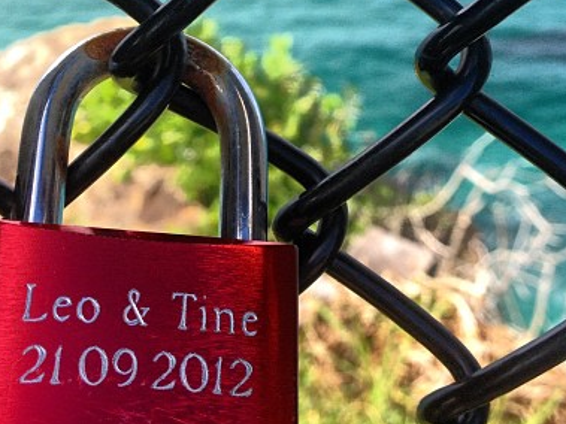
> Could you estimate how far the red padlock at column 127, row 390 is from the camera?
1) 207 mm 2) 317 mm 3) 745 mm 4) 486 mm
1
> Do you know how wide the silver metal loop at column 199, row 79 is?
27 mm
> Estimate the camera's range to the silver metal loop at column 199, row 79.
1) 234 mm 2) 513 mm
1
